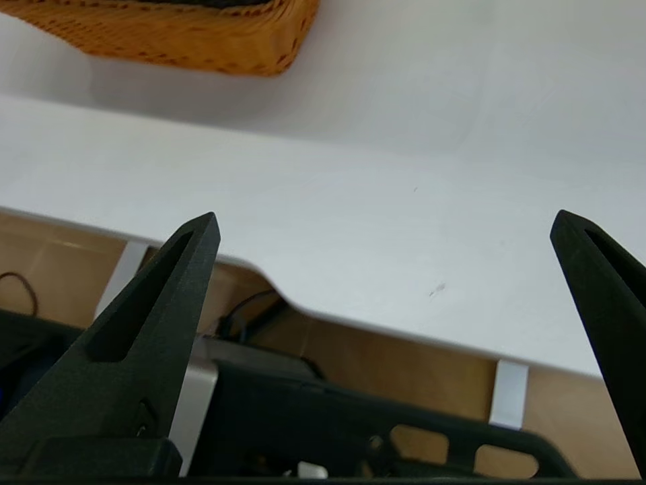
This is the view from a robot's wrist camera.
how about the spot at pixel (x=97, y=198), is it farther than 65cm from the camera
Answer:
no
